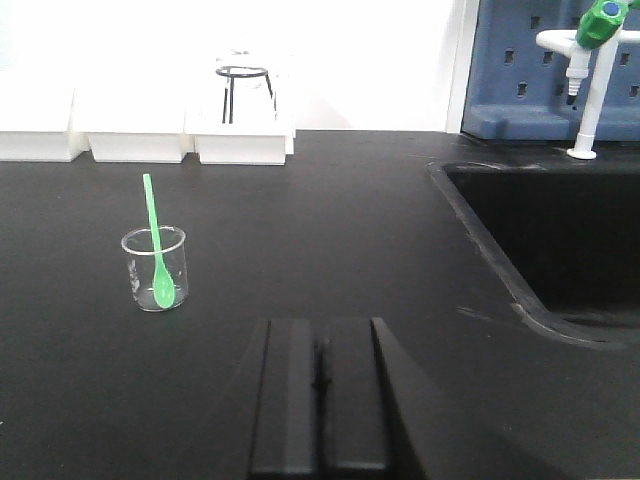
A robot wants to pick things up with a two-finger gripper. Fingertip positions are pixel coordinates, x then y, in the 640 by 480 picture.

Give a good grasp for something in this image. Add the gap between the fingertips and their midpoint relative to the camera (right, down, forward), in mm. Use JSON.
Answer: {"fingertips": [[102, 252], [208, 243]], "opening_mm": 86, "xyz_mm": [-140, 19, 426]}

